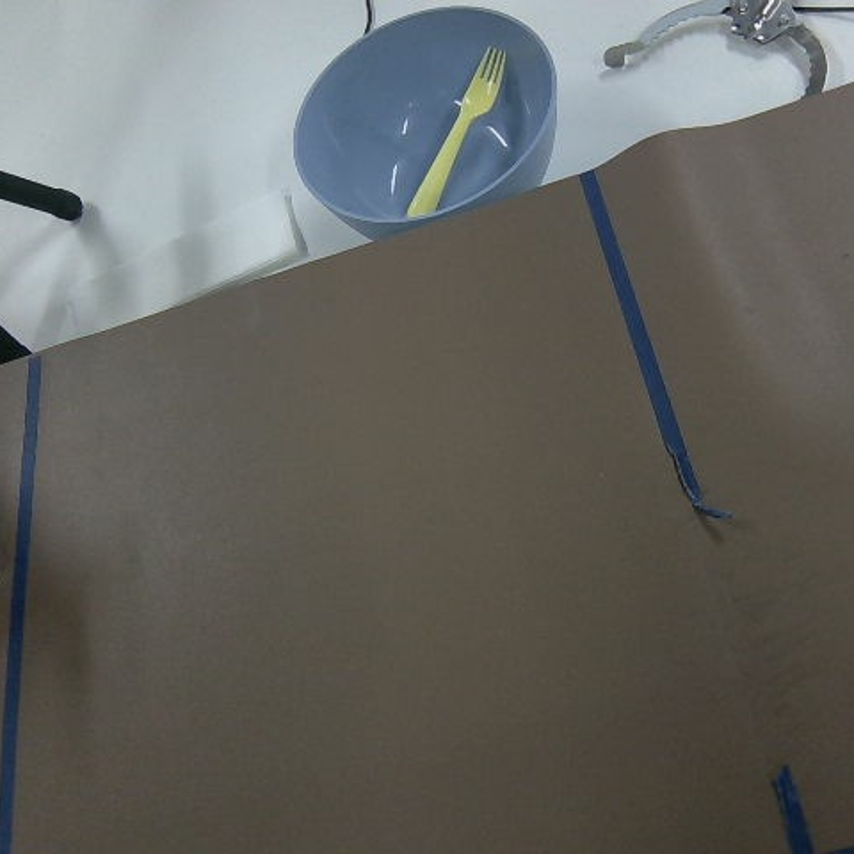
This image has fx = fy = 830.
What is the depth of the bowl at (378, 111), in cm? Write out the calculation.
Real size ≈ 19.3 cm
Edge pixels: (295, 160), (553, 74)
Size in the image = √((553 - 295)² + (160 - 74)²) = 272 px
Distance from the camera = focal length × real size / size in the image = 830 × 19.3 / 272 = 58.9 cm
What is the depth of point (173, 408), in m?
0.526
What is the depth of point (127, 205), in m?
0.759
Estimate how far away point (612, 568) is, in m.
0.420
